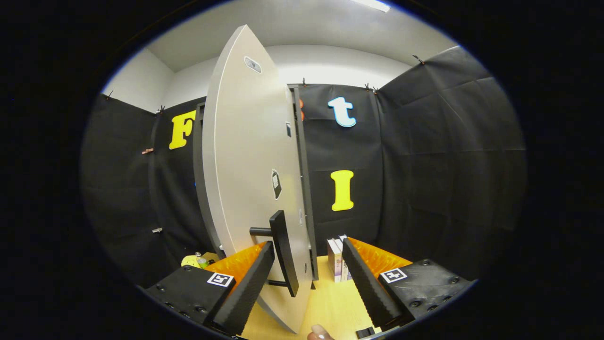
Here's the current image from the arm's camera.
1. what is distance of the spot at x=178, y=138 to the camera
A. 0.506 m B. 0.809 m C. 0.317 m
B
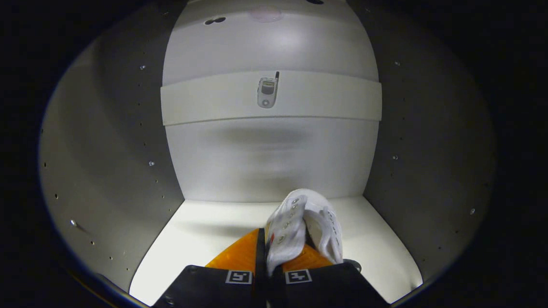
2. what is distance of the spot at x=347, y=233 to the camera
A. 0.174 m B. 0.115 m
A
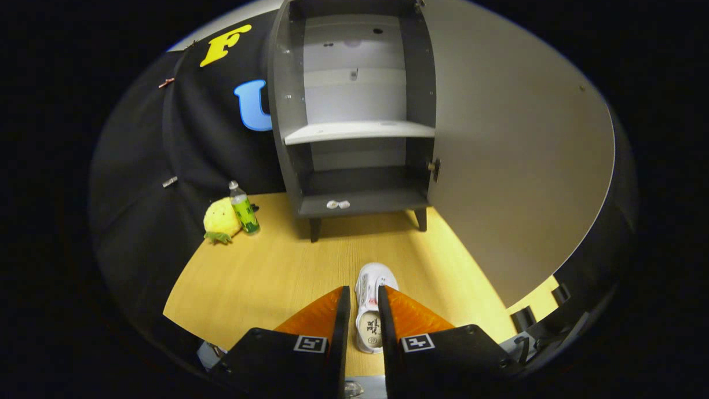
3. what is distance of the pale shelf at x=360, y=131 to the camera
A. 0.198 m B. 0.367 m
B
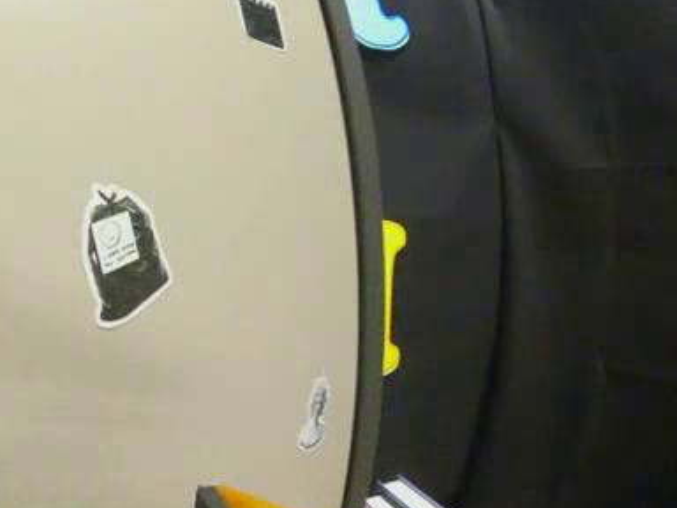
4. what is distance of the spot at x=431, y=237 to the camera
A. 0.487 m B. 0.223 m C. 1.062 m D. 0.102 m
C
